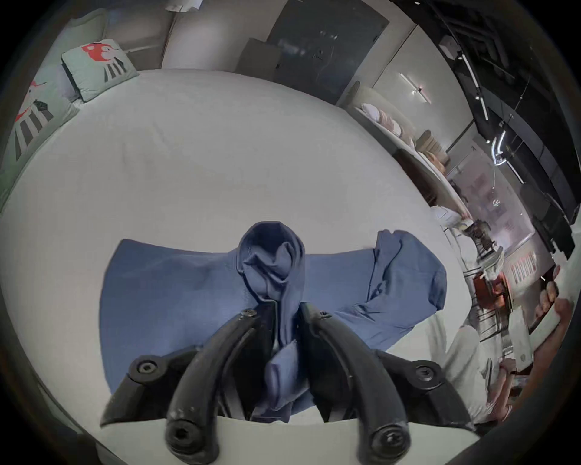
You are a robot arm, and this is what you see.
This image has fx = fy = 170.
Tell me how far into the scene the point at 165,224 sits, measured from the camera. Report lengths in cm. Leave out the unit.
14.9
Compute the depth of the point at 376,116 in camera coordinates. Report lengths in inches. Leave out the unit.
80.4
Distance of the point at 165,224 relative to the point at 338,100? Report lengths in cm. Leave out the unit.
324.1
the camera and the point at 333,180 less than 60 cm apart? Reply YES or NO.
YES
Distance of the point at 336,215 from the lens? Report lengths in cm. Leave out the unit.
26.6
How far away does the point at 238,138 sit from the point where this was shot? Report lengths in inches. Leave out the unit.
11.3
